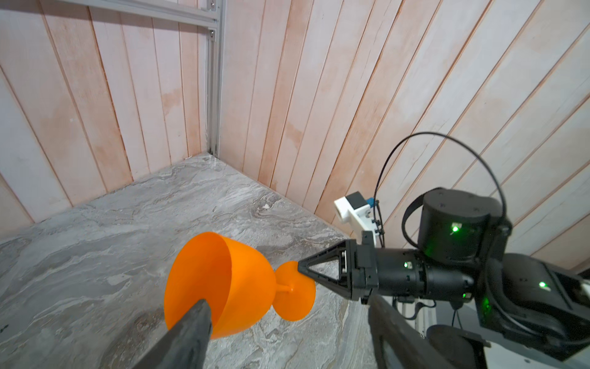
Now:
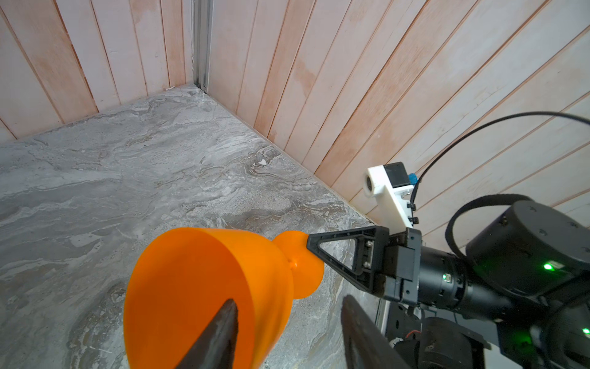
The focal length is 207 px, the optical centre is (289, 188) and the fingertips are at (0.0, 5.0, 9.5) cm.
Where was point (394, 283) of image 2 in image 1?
[358, 273]
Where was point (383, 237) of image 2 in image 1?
[352, 246]
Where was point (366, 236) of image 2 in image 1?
[339, 249]
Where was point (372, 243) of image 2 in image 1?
[344, 253]
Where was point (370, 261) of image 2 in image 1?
[345, 267]
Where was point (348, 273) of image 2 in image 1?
[332, 281]
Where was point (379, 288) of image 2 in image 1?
[352, 283]
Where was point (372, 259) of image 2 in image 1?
[346, 265]
